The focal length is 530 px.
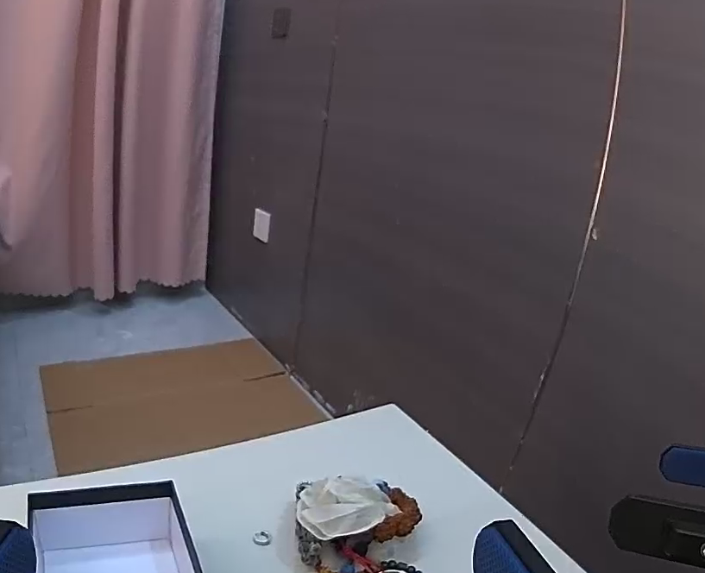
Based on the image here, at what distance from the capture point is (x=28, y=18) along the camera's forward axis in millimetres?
1228

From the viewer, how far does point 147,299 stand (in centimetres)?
183.5

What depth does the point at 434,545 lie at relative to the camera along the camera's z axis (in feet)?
1.279

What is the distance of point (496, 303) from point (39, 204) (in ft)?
4.447

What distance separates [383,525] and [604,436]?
517 millimetres

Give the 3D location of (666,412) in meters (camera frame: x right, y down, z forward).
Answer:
(0.447, 0.152, 0.635)

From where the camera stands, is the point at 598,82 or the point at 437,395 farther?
the point at 437,395

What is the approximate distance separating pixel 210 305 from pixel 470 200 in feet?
3.941

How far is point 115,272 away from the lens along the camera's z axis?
5.520ft

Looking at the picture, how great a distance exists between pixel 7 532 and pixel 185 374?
138.5 centimetres

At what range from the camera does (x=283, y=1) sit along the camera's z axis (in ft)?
4.490

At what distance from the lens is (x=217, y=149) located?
179.4 cm

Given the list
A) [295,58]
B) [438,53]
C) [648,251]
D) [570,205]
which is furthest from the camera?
[295,58]

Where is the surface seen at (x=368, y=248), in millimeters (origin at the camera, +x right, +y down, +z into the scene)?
(37, -83, 1178)

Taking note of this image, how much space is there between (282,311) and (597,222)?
3.199 ft

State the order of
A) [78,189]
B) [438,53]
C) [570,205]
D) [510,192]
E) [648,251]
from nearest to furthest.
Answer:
[648,251], [570,205], [510,192], [438,53], [78,189]

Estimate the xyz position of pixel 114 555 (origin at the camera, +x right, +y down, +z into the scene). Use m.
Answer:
(-0.164, 0.188, 0.313)

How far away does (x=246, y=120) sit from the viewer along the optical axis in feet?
5.287

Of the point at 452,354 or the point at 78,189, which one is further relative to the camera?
the point at 78,189

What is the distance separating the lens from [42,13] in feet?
4.069

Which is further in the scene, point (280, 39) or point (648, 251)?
point (280, 39)

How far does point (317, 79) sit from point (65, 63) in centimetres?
76.6

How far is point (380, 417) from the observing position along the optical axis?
1.814 ft
